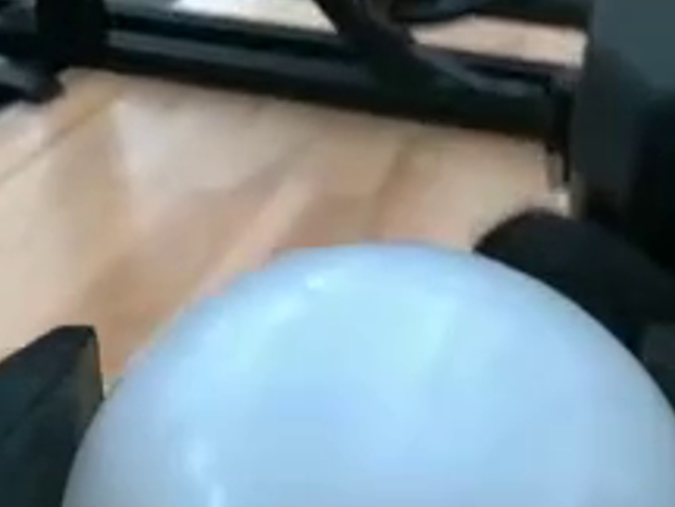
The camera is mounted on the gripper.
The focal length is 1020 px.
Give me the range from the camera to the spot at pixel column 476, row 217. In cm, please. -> 48.0 cm
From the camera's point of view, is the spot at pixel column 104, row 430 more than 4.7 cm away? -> yes
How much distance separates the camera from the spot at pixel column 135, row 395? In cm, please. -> 8.8 cm
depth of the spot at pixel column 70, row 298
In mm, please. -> 414 mm
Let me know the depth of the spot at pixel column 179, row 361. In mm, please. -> 88 mm
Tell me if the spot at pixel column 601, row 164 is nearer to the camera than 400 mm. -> yes
